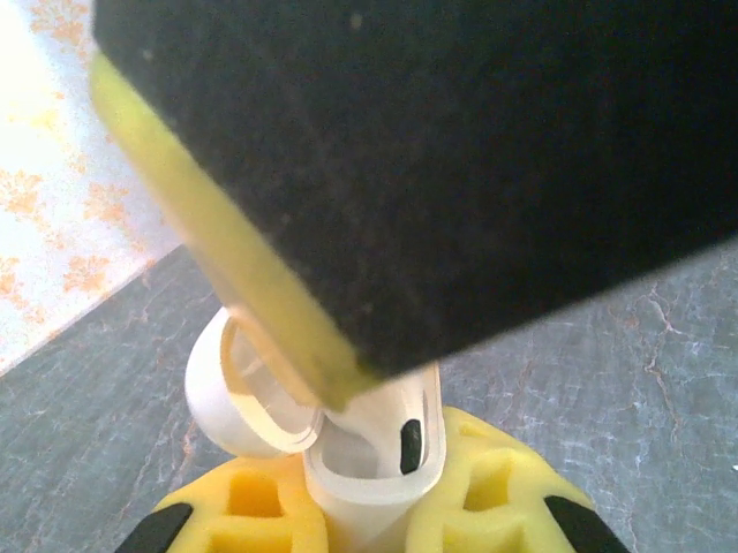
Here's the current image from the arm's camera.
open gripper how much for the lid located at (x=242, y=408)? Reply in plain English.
About 11 millimeters.
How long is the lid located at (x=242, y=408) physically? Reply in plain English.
My estimate is 19 millimeters.
